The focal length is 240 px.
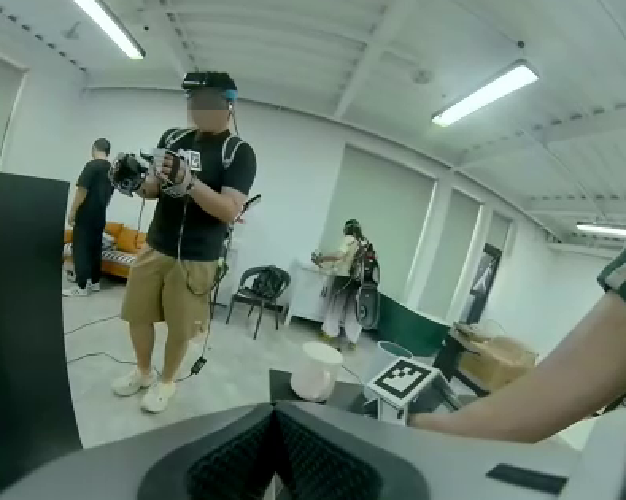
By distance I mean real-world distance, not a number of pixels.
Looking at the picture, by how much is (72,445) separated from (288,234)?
3.01 meters

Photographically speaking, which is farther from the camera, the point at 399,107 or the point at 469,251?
the point at 469,251

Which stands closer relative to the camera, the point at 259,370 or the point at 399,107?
the point at 259,370

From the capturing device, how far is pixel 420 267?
11.967ft

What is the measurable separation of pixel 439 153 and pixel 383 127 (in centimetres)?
90.4

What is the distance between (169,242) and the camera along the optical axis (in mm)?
908

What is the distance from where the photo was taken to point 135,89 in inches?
103.45

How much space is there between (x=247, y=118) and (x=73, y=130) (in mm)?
2679

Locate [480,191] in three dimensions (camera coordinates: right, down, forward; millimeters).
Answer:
(2813, -1040, 3783)

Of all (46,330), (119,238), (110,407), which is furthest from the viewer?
(119,238)

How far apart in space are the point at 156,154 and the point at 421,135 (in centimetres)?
355.3

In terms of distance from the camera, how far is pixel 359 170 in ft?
11.25

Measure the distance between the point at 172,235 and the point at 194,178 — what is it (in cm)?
31.0

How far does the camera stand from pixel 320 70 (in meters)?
2.43

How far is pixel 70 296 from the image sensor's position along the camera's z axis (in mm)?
1612

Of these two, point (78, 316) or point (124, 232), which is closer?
point (78, 316)

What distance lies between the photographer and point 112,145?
259.5cm

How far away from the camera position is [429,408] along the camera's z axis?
0.24m

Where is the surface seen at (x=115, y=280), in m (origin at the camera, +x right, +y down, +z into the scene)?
(-2.420, 0.301, 2.330)

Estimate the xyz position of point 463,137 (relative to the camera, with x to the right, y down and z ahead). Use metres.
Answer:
(1.971, -1.494, 2.912)

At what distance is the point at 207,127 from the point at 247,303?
100.72 inches

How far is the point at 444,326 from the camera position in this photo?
10.267 ft

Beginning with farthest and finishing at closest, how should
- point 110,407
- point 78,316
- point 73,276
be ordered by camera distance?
point 73,276, point 78,316, point 110,407
